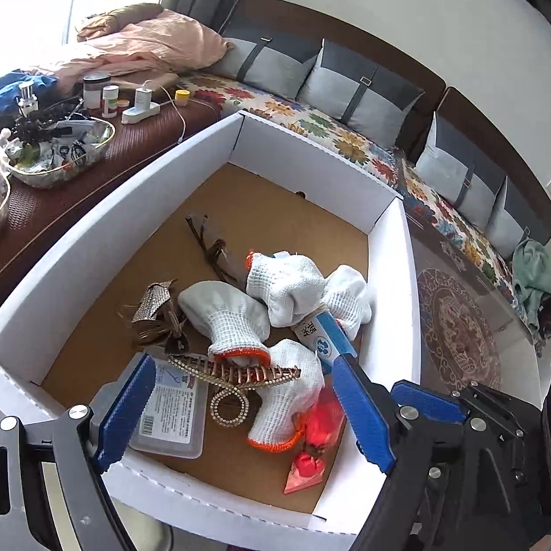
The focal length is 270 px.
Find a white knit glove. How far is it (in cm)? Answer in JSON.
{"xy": [237, 324], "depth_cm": 23.7}
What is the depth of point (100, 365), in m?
0.221
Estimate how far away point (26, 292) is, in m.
0.142
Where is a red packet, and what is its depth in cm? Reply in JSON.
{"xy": [324, 423], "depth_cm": 20.4}
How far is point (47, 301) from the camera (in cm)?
16.6
